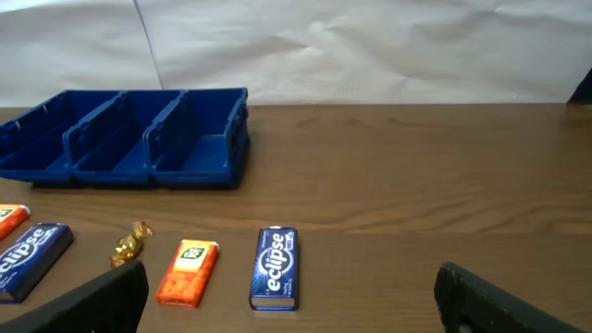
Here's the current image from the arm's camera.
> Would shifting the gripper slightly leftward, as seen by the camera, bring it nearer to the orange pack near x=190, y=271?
yes
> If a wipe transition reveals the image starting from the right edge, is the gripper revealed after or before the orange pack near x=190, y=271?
before
